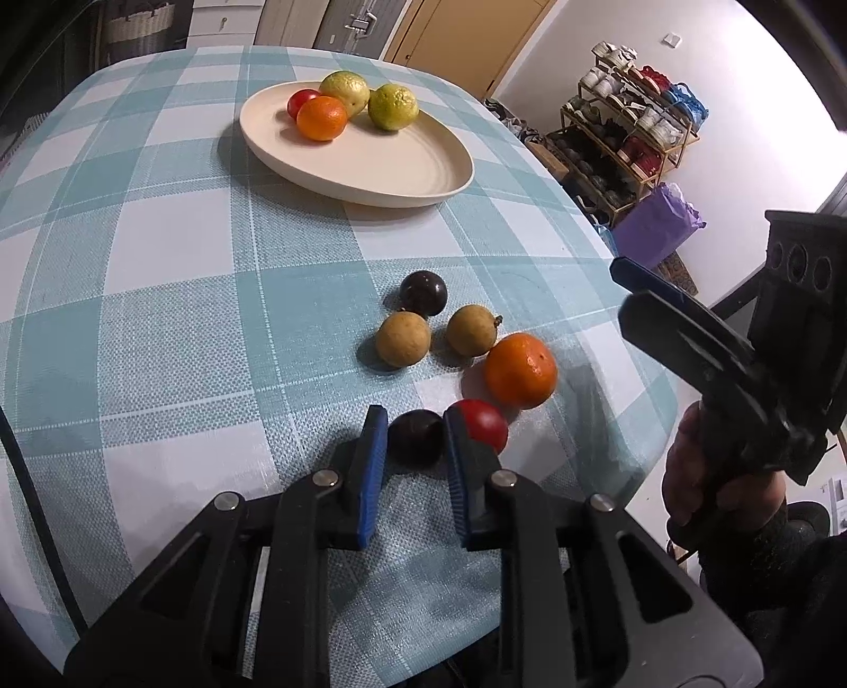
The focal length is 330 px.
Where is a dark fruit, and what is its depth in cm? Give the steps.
Pixel: (422, 290)
Edge pixels: (399, 293), (447, 293)
Apparent size = 447 − 399 = 48 px
Physical size ≈ 2.5 cm
Depth = focal length × physical size / apparent size = 330 × 2.5 / 48 = 17.2 cm
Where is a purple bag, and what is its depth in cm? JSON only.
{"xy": [663, 220], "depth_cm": 107.6}
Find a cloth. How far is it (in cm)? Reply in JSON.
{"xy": [192, 309], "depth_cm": 12.7}
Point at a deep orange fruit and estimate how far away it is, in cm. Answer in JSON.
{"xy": [522, 371], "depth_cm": 15.1}
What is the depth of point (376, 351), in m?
0.158
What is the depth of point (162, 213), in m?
0.140
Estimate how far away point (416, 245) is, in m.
0.208
